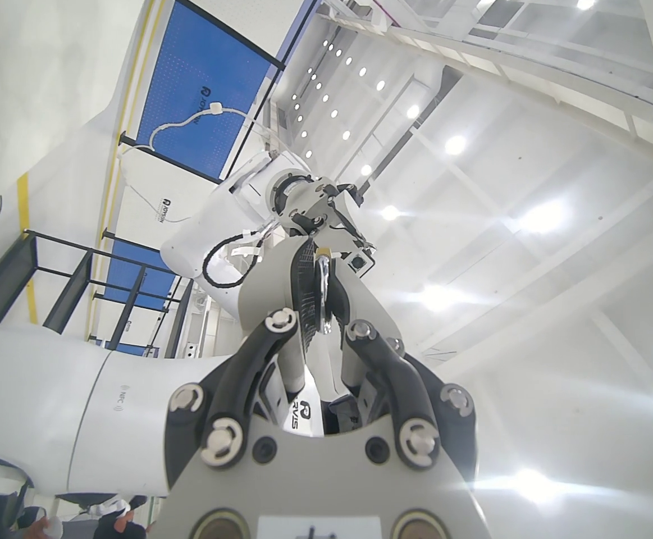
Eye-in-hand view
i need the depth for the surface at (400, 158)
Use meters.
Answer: It's roughly 9.68 meters from the lens.
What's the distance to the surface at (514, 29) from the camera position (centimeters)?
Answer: Somewhere near 654 centimeters.
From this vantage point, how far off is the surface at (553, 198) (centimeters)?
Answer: Maybe 592 centimeters.
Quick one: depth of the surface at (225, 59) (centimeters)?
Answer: 243 centimeters or so.
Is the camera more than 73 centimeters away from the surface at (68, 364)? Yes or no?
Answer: No.
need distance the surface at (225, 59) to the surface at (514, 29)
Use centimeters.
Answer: I'd say 853 centimeters.
